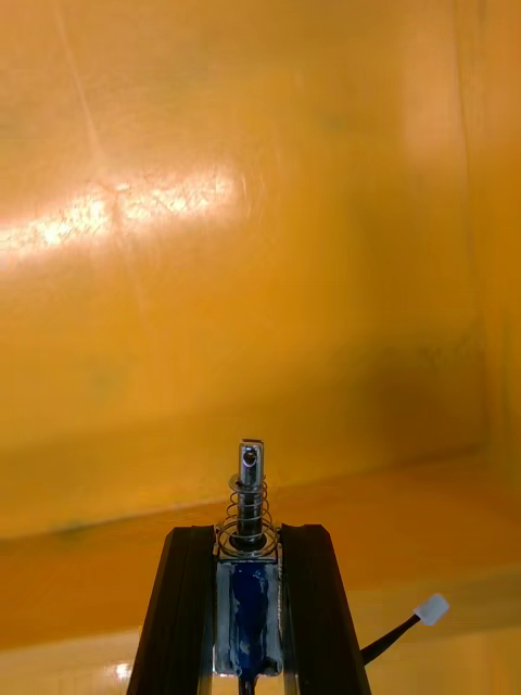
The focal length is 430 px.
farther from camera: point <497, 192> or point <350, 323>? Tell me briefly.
Point <350, 323> is further away.
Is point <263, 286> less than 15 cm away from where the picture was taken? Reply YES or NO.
NO
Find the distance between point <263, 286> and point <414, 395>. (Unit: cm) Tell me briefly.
Close to 9.2 cm.
